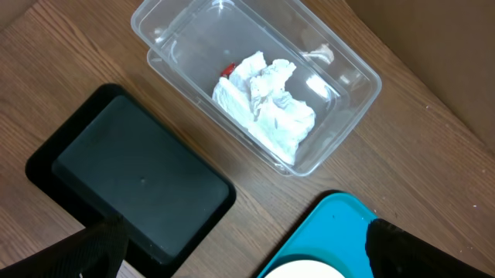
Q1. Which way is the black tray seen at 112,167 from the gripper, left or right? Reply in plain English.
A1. Hmm, left.

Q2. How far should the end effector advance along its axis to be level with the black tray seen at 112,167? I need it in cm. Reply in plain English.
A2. It's 27.1 cm.

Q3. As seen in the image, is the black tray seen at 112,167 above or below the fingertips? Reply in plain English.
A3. The black tray seen at 112,167 appears above the fingertips in the image.

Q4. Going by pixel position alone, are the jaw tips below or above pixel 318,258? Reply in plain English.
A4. In the image, the jaw tips are above pixel 318,258.

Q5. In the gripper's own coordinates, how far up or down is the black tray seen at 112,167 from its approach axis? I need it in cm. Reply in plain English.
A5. The gripper should go 14.5 cm down.

